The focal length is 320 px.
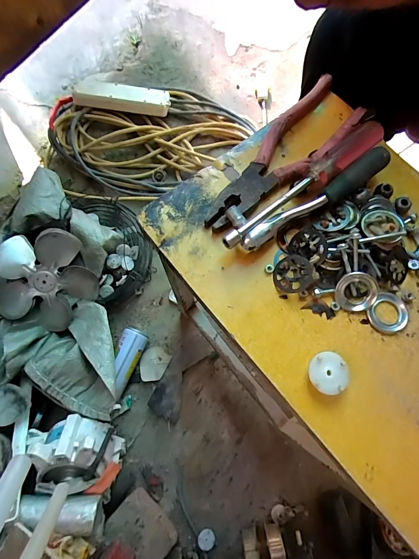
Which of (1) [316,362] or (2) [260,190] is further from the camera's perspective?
(2) [260,190]

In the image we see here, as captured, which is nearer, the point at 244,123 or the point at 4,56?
the point at 4,56

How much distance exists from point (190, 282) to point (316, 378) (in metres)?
0.12

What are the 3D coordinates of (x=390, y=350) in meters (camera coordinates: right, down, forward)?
(0.142, 0.055, 0.254)

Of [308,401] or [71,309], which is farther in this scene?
[71,309]

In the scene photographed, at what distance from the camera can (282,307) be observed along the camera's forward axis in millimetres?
262

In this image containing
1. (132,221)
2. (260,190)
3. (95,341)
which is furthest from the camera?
(132,221)

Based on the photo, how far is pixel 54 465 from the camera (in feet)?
1.62

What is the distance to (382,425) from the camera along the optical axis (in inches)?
9.36

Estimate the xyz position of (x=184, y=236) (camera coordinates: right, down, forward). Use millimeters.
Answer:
(-22, -37, 275)

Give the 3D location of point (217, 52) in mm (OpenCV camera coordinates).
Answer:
(23, -641, 879)

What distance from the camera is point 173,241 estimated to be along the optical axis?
0.27m

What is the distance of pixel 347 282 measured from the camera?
0.841 feet

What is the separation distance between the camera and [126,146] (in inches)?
30.27

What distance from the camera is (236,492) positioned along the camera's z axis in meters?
0.61

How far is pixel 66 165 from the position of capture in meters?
0.77

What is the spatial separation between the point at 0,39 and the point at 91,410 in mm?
723

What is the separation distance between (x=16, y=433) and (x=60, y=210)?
1.350ft

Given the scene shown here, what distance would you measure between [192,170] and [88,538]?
0.72 m

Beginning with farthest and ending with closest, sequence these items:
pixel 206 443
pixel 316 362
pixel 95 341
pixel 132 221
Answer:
pixel 132 221
pixel 206 443
pixel 95 341
pixel 316 362

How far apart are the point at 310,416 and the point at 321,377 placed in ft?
0.10

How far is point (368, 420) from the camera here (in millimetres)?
238

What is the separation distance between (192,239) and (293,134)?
0.480 ft
